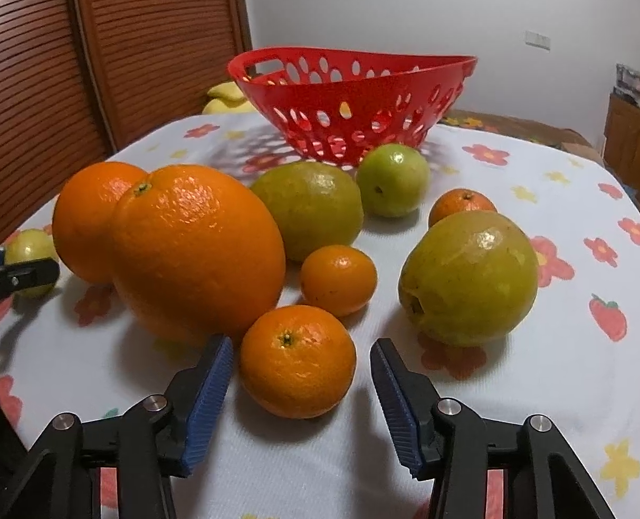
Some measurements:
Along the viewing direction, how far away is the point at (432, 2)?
around 141.6 cm
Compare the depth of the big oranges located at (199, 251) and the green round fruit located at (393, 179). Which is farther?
the green round fruit
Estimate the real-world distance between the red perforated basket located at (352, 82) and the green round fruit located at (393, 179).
around 7.4 cm
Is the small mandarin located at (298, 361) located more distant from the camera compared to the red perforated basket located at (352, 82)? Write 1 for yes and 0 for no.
0
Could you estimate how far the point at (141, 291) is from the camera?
around 10.5 cm
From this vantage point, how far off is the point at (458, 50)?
around 157.5 cm
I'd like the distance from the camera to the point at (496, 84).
around 162.7 cm
